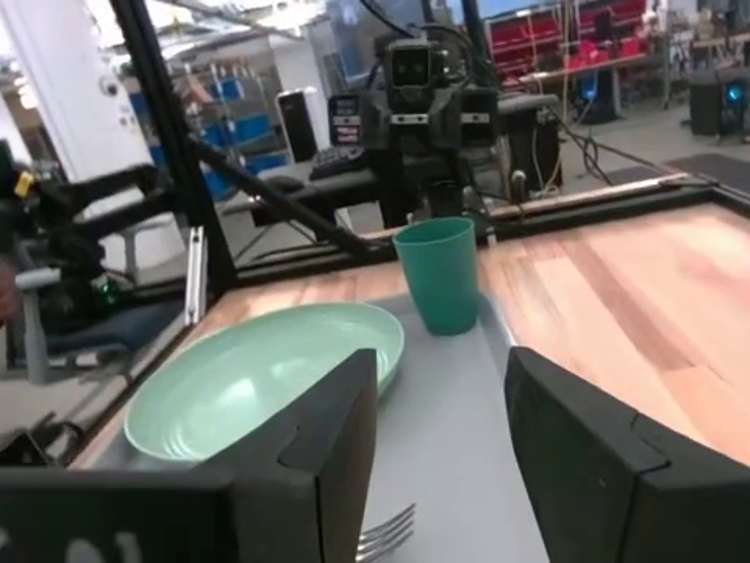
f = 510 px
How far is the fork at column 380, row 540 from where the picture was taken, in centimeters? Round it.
~29 cm.
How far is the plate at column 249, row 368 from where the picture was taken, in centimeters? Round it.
~53 cm.
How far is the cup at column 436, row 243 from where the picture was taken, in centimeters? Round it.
~48 cm.
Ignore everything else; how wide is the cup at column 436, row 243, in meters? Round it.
~0.07 m.
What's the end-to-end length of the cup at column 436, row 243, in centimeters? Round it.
~12 cm.
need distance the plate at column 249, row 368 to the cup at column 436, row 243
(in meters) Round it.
~0.23 m.
